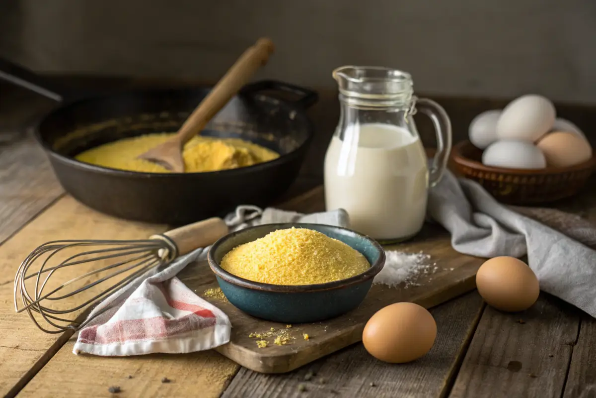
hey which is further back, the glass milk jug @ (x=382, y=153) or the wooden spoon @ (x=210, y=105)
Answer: wooden spoon
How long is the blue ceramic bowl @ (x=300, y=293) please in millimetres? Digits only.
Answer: 127
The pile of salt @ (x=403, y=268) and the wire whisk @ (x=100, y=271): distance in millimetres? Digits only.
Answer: 264
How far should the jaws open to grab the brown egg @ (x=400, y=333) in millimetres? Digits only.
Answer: 44
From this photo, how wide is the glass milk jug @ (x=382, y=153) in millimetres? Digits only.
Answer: 115
